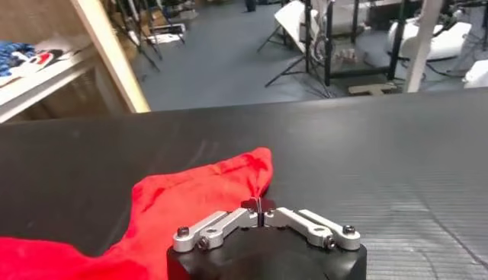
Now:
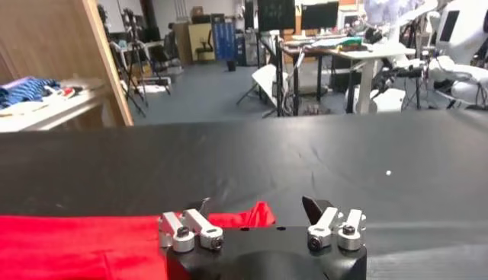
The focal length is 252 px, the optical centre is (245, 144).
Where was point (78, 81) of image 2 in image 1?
[60, 41]
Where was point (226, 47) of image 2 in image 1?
out of view
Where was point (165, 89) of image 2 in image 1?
[179, 38]
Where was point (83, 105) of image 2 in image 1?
[66, 73]
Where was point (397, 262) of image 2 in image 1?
out of view
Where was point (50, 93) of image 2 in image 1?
[21, 61]
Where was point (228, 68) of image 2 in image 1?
[247, 7]
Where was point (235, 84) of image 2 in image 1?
[255, 26]
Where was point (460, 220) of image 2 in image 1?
out of view
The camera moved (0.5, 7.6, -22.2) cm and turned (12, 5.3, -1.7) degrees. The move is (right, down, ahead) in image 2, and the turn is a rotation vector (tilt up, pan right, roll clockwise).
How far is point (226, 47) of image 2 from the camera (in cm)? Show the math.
Same point in image 1: out of view, so can't triangulate
Depth ≈ 733.7 cm
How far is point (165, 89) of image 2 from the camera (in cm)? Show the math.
Same point in image 1: (179, 38)
Lens distortion: small
With the camera's turn undone = (179, 38) rotated by (-12, -5.3, 1.7) degrees = (161, 92)
Parallax in x = 161 - 165 = -4 px, too small to triangulate
Depth ≈ 461.4 cm
